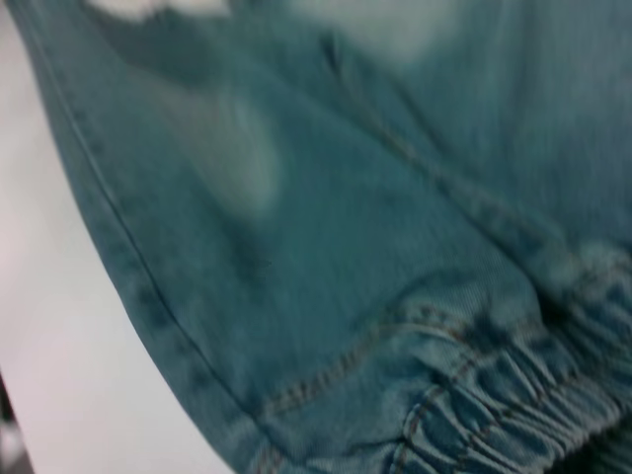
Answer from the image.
<question>Estimate depth: the surface at [57, 319].</question>
<answer>41.3 centimetres</answer>
<question>Compute the norm of the vector from the surface at [5, 102] to the surface at [41, 410].</question>
<answer>37.0 centimetres</answer>
<question>i need the depth for the surface at [5, 102]</question>
<answer>60.9 centimetres</answer>
